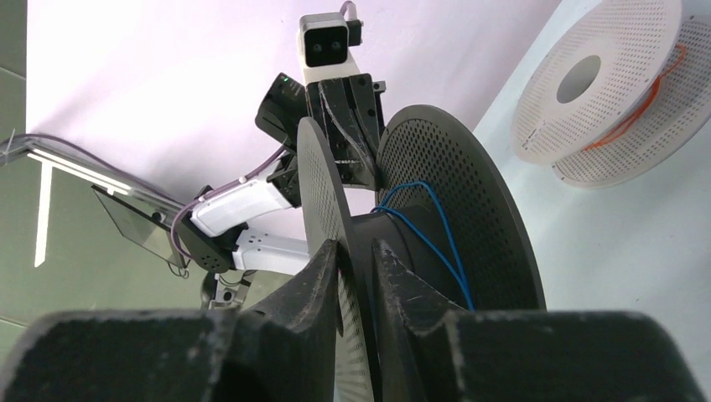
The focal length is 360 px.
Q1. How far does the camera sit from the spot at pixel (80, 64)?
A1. ~30.9 inches.

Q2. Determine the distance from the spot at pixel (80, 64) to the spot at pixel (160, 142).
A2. ~8.8 inches.

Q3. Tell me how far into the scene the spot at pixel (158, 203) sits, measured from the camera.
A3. ~36.6 inches.

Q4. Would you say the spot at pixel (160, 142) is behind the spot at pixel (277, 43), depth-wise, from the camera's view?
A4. Yes.

